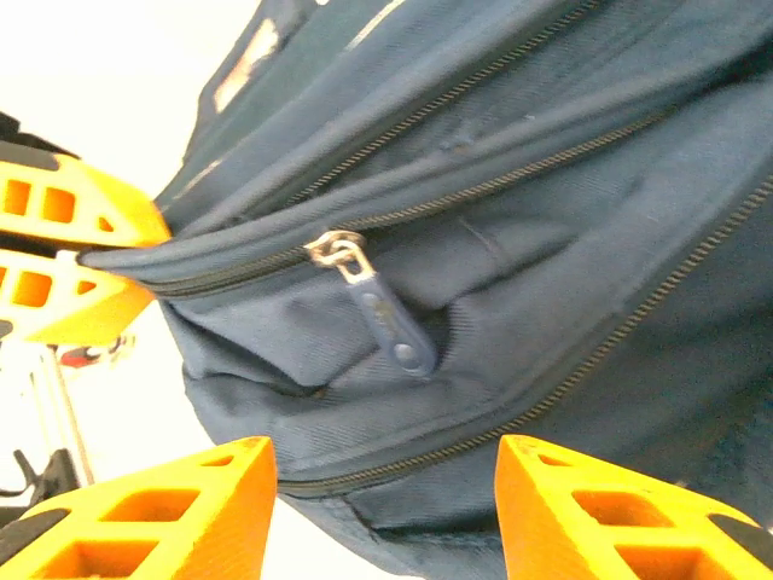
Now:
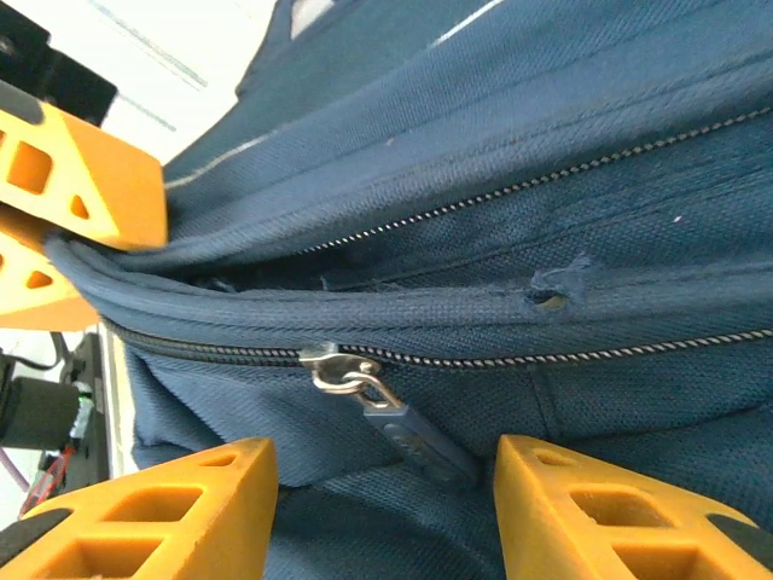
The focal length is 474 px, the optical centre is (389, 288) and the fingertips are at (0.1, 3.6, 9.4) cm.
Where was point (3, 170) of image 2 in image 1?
[36, 213]
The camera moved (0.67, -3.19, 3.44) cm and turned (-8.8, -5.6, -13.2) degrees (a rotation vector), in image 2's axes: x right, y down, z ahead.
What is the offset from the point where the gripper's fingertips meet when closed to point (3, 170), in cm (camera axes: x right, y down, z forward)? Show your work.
Match in image 1: (36, 213)
Lens distortion: small
With the camera's turn undone = (36, 213) rotated by (8.8, 5.6, 13.2) degrees = (122, 70)
Parallax in x = 122 - 3 = 119 px
Pixels from centre = 122 - 389 = -267 px
Depth = (focal length · move right - pixels from centre · move ahead) / parallax = (474 · 0.67 - (-267) · 3.44) / 119 = (317.58 - (-918.48)) / 119 = 1236.06 / 119 = 10.4 cm
Right of the camera = (x - centre x) · depth / focal length = (3 - 389) · 10.4 / 474 = -8.5 cm
Down from the camera = (y - centre y) · depth / focal length = (170 - 288) · 10.4 / 474 = -2.6 cm
Offset = (right, down, depth) - fingertips = (-8.5, -2.6, 10.4) - (0.1, 3.6, 9.4) = (-8.6, -6.2, 1.0) cm
Between the fingers? no
